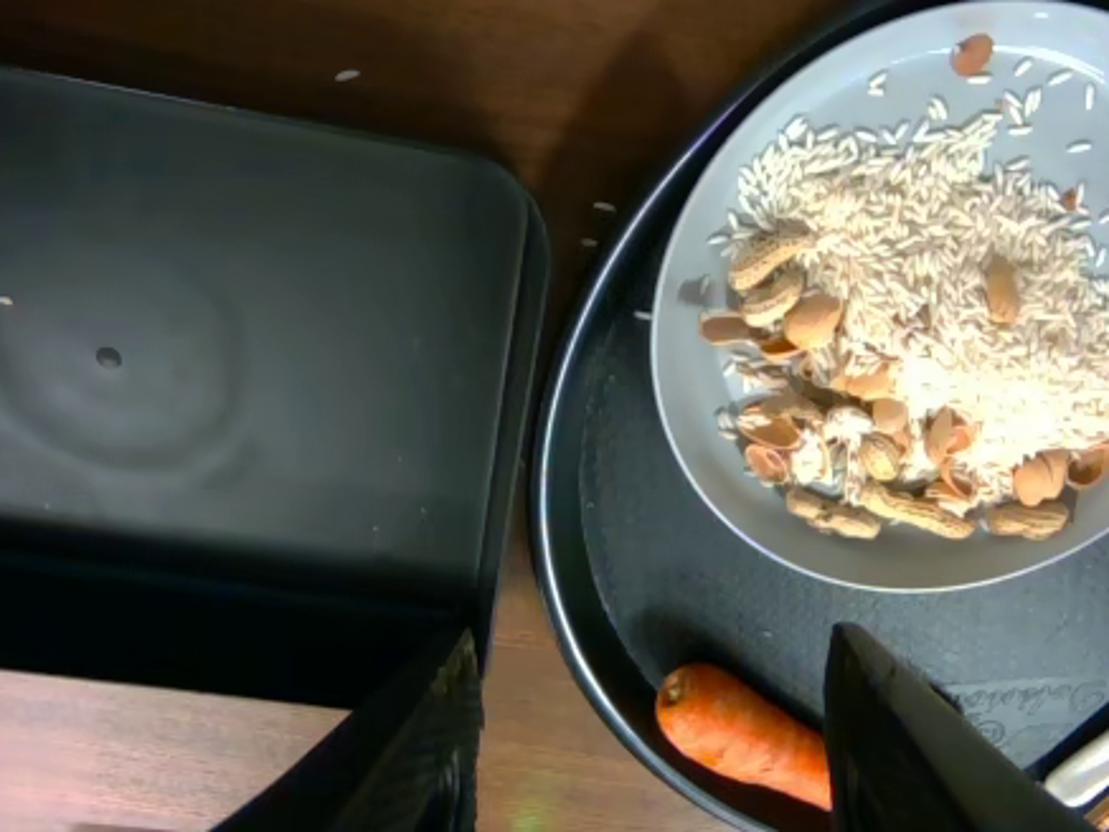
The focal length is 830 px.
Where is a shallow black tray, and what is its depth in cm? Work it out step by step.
Position in the image: (196, 300)
Endpoints: (137, 680), (202, 107)
Span in the image = √((202 - 137)² + (680 - 107)²) = 577 px
Physical span ≈ 18.6 cm
Distance from the camera = focal length · physical span / span in the image = 830 · 18.6 / 577 = 26.8 cm
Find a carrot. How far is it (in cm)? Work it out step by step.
Position in the image: (727, 729)
Endpoints: (731, 776), (768, 704)
Span in the image = √((768 - 731)² + (776 - 704)²) = 81 px
Physical span ≈ 2.9 cm
Distance from the camera = focal length · physical span / span in the image = 830 · 2.9 / 81 = 29.7 cm
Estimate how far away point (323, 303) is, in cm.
25.9
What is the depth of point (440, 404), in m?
0.274
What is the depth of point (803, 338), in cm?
24.2
